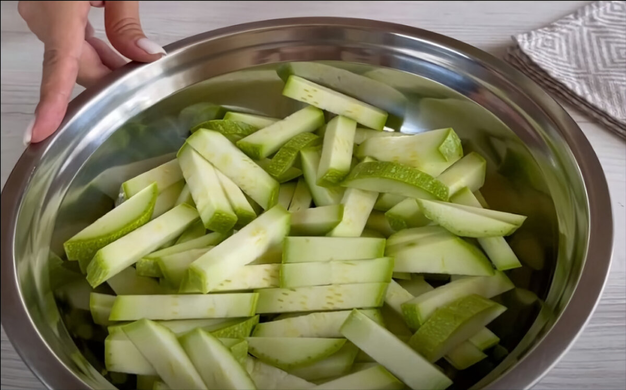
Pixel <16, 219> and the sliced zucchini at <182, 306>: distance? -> About 9.4 cm apart.
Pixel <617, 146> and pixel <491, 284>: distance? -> About 12.5 cm apart.
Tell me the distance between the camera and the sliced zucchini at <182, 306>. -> I'd say 39.6 cm.
